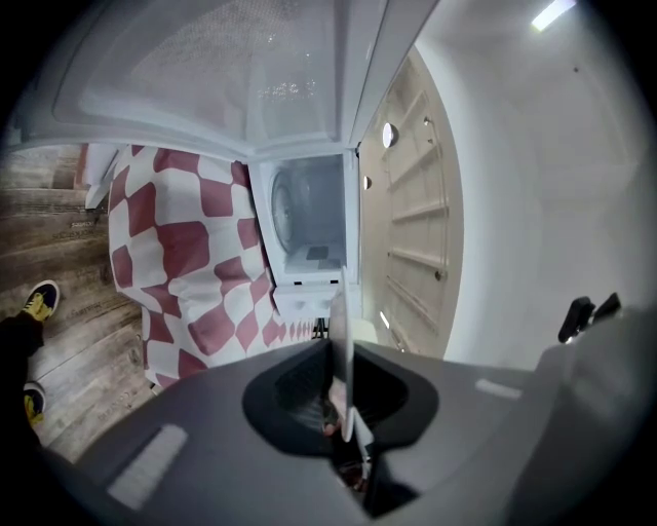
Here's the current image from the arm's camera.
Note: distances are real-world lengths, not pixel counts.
The estimated distance from pixel x=204, y=333 to pixel x=474, y=237 is 189.2 cm.
The depth of pixel x=204, y=333 is 18.3 cm.
Looking through the camera, pixel x=358, y=258 is about 39.4 cm away.
Out of pixel x=219, y=318 and pixel x=337, y=174, the one further from the camera is pixel x=337, y=174.
